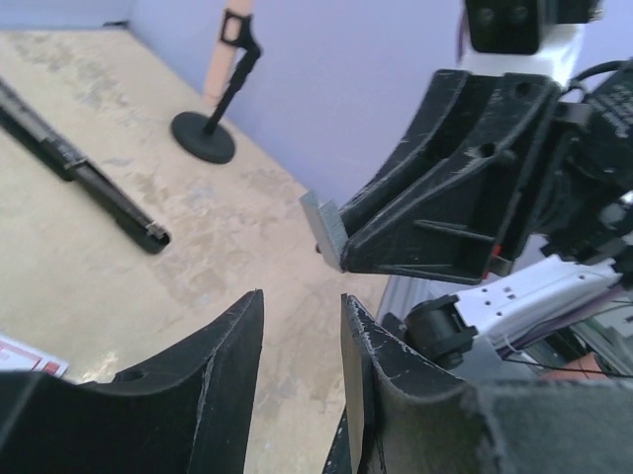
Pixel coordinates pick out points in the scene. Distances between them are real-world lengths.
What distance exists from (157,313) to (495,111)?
15.19 inches

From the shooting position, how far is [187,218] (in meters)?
0.54

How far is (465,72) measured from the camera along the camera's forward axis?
196 mm

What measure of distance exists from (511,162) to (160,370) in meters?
0.17

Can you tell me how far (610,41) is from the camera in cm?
53.8

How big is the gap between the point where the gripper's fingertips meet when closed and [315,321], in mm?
425

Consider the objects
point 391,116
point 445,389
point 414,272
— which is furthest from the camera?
point 391,116

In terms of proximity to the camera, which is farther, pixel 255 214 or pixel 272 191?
pixel 272 191

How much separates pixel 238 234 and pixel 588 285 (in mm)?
473

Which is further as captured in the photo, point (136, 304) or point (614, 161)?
point (136, 304)

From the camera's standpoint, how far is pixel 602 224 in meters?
0.27

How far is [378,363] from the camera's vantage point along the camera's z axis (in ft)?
0.27

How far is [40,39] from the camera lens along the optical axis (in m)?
0.58

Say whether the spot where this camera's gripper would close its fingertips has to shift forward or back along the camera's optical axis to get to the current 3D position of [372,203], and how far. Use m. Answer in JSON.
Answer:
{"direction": "forward", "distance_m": 0.026}

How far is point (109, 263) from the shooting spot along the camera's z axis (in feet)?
1.40

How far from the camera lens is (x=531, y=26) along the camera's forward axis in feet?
0.60

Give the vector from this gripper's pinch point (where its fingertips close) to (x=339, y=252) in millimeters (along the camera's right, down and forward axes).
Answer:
(15, -20, 4)

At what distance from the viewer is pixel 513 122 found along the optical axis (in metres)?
0.17

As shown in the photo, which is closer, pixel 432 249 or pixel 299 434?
pixel 432 249

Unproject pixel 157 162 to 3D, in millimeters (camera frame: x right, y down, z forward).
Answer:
(-245, -115, 569)

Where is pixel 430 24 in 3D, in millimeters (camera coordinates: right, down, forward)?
(170, -342, 603)

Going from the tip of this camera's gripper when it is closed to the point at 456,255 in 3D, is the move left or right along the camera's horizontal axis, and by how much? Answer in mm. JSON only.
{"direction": "right", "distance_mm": 75}

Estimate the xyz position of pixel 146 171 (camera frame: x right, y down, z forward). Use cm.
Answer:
(-25.0, -9.8, 54.5)

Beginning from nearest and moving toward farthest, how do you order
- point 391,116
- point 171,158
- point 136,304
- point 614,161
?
point 614,161, point 136,304, point 171,158, point 391,116

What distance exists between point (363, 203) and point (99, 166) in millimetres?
457

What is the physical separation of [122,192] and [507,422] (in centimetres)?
50.6

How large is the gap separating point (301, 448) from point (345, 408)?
90 millimetres
